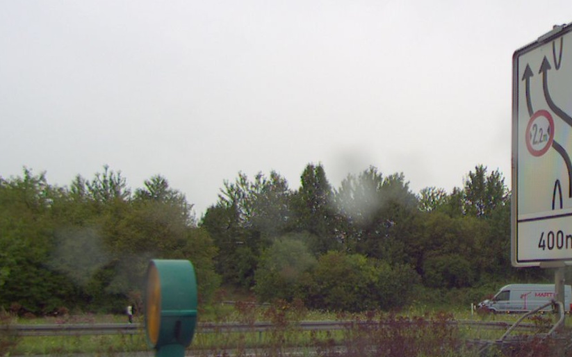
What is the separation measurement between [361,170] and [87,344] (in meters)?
43.7

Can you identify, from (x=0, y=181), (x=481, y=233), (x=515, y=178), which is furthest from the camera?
(x=481, y=233)

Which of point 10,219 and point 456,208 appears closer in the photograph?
point 10,219

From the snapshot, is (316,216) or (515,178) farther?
(316,216)

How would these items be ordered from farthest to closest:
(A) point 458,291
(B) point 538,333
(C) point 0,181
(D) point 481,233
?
(D) point 481,233 → (A) point 458,291 → (C) point 0,181 → (B) point 538,333

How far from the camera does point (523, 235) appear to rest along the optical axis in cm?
612

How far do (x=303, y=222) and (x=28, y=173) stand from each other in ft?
102

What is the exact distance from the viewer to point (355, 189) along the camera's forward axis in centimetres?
6310

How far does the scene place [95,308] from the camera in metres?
32.1

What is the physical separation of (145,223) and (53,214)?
4.19 metres

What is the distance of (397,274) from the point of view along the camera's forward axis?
3951cm

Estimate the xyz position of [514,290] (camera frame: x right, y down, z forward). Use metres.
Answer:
(16.12, 7.48, 46.28)

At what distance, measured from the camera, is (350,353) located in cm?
430

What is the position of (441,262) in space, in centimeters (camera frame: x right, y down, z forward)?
(1340, 683, 5744)

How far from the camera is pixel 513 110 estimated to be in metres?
6.43

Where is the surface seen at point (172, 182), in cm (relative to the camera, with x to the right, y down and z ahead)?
(-1162, 56, 7442)

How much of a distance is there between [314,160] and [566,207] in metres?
61.6

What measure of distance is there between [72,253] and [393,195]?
3538 centimetres

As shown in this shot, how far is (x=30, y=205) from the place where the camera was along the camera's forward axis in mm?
38854

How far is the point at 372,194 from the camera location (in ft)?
206

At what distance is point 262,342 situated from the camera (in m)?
4.03

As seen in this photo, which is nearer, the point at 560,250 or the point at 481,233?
the point at 560,250

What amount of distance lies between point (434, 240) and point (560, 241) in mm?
61364
